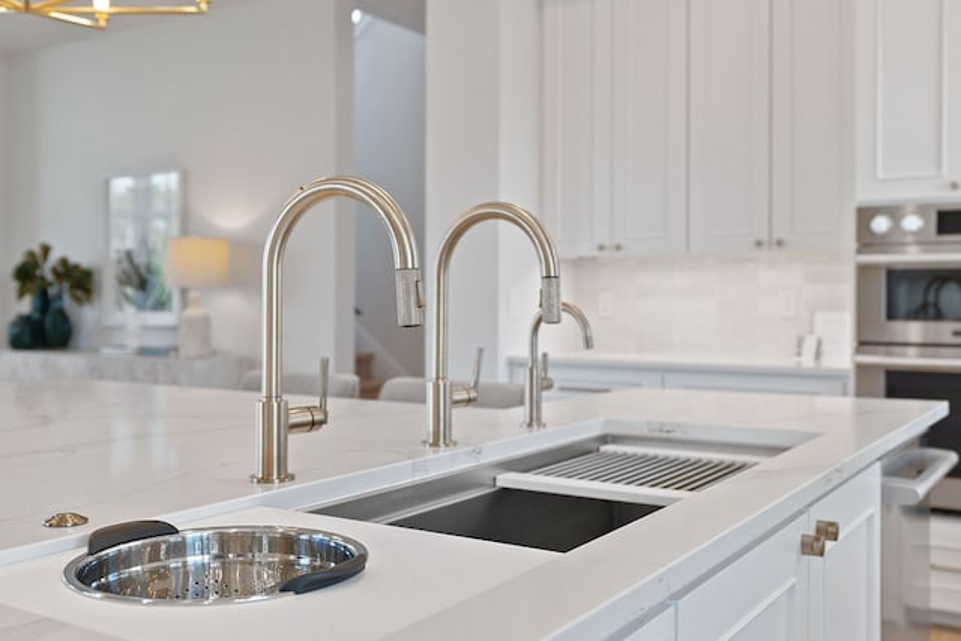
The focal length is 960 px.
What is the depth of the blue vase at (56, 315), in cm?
619.5
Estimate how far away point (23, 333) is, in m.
6.160
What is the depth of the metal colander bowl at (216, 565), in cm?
98.2
